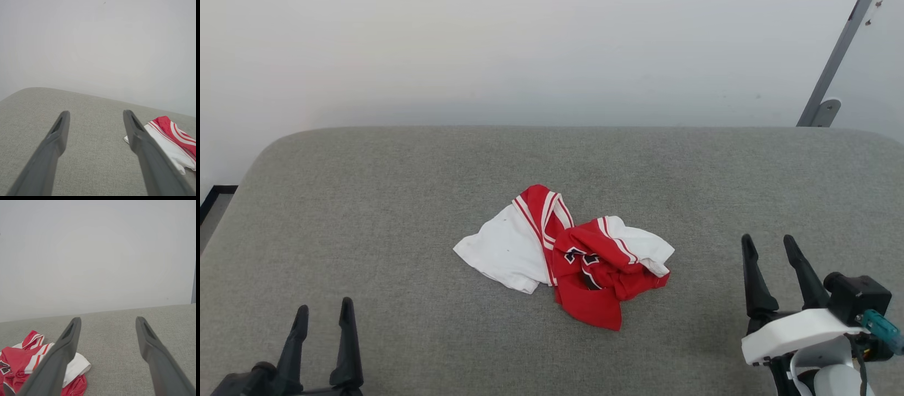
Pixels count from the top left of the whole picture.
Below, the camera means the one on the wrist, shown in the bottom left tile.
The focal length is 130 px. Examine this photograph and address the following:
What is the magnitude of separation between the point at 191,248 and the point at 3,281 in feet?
2.718

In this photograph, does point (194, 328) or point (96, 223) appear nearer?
point (194, 328)

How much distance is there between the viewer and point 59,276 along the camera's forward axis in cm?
60.6

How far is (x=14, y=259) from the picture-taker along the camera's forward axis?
601mm

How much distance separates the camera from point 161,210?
45.4cm

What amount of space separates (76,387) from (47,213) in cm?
56.6

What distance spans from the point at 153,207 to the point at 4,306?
2.651 ft

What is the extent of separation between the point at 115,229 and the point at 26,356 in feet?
1.576

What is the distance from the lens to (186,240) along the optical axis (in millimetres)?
480

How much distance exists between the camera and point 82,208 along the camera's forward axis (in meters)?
0.486

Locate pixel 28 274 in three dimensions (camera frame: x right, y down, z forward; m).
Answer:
(-0.313, -0.106, 0.622)

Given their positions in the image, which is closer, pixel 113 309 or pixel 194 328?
pixel 194 328

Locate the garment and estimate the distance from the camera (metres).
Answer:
(18, 363), 0.209 metres

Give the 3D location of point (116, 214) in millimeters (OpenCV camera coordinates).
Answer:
(66, -301, 479)

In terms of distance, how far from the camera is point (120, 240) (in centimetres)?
51.2

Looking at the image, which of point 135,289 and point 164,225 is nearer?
point 164,225

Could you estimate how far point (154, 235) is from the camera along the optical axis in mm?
490

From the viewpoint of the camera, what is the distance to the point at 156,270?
0.540m
